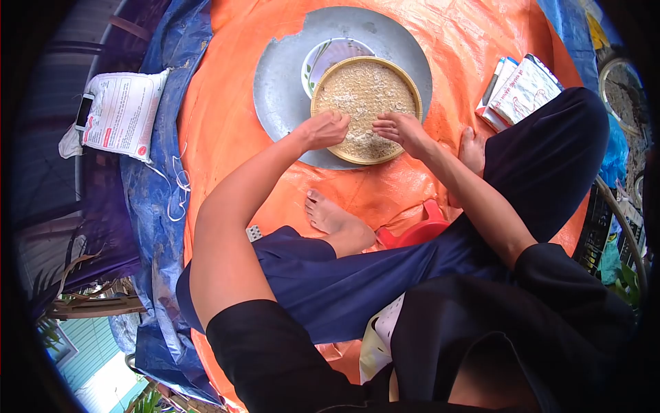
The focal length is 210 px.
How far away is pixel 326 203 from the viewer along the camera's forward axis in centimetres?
57.9

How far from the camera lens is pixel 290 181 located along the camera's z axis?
0.620m

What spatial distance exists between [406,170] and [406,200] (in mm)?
84

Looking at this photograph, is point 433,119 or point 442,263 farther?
point 433,119

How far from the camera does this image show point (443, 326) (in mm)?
180

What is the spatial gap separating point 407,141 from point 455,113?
27.6 centimetres

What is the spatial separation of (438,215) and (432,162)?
0.212 metres

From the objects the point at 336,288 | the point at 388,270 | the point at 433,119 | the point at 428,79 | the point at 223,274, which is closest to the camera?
the point at 223,274

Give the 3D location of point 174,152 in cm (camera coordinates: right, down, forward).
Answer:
(-63.8, -18.3, 62.9)

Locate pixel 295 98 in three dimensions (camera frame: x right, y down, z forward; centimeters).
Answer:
(-12.0, -28.9, 55.2)

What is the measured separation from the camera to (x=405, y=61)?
0.482 m

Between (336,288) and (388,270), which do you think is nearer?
(336,288)

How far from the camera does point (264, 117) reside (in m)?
0.538

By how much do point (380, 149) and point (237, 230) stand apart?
414mm

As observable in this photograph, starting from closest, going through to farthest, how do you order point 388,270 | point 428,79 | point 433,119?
point 388,270, point 428,79, point 433,119

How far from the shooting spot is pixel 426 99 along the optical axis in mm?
485

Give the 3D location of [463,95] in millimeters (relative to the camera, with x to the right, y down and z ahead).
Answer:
(366, -302, 480)

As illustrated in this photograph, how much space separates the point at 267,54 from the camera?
481 millimetres

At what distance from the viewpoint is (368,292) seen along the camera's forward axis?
0.289 metres

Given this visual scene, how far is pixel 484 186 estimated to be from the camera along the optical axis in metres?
0.287

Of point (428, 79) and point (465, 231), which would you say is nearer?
point (465, 231)

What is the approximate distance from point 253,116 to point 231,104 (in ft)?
0.323

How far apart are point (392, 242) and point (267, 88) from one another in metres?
0.548
